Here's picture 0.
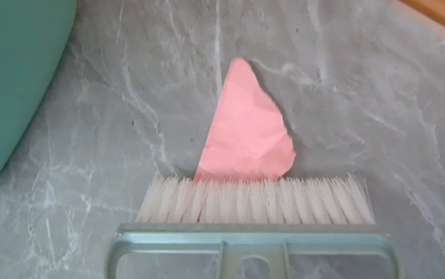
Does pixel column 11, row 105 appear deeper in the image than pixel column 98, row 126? No
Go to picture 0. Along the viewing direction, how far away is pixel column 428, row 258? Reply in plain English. Estimated at 0.180 m.
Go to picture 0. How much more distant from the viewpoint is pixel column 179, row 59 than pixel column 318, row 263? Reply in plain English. Looks like 0.056 m.
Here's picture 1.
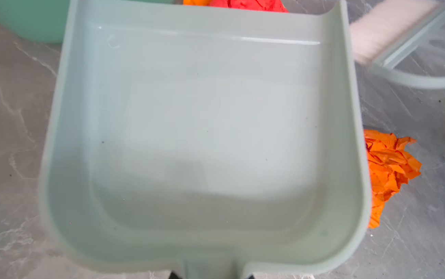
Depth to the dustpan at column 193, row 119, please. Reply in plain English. Close to 0.114 m.
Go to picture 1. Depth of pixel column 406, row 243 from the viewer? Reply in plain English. Estimated at 0.288 m.
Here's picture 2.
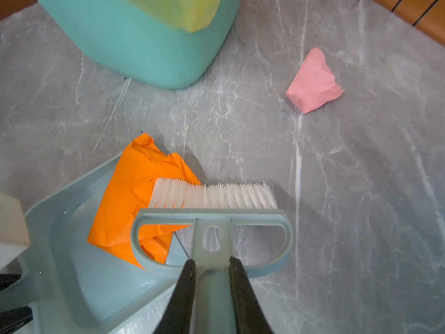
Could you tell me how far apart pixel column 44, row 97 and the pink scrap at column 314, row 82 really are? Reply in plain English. Approximately 0.328 m.
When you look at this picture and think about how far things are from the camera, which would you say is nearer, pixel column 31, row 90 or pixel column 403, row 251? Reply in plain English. pixel column 403, row 251
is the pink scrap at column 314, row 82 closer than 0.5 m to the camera Yes
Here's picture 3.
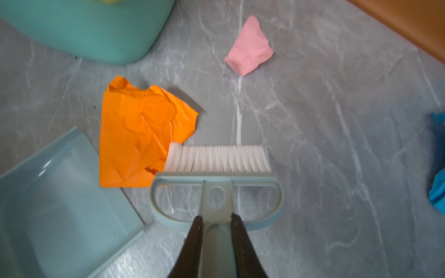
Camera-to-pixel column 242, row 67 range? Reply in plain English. Somewhere near 0.195 m.
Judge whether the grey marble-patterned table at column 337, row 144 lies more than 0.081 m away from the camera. Yes
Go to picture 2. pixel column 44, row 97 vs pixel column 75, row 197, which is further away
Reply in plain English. Pixel column 44, row 97 is deeper.
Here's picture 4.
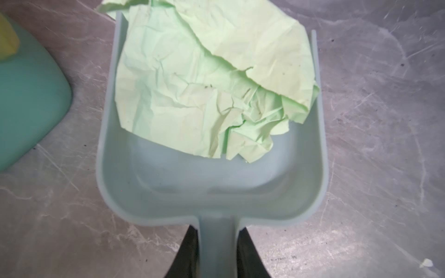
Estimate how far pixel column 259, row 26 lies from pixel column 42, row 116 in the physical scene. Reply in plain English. Looks like 0.277 m.
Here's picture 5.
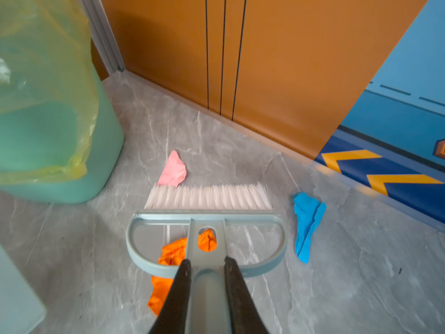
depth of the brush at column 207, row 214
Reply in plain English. 0.114 m from the camera.
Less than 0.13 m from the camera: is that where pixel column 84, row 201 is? No
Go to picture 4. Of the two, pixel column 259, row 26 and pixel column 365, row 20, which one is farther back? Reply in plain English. Pixel column 365, row 20 is deeper.
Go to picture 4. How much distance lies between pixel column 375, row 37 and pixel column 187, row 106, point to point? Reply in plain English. The distance is about 0.287 m.
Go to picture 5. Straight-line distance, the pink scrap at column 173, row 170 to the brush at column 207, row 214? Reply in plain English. It's about 0.263 m.
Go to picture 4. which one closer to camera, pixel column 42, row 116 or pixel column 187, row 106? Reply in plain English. The closer one is pixel column 187, row 106.
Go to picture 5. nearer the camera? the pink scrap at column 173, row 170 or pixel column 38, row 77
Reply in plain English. Going with pixel column 38, row 77.
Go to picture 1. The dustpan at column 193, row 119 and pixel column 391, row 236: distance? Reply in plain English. roughly 0.300 m
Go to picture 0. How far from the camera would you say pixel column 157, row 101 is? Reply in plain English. That's 0.221 m.
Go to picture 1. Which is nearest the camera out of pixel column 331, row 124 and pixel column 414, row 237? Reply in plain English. It looks like pixel column 331, row 124 is nearer.
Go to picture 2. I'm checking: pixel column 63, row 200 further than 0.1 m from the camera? Yes
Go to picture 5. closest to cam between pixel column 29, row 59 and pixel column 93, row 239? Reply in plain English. That would be pixel column 29, row 59.
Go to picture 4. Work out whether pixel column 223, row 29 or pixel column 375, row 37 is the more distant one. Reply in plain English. pixel column 375, row 37
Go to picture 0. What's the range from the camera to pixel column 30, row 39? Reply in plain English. Roughly 0.185 m.
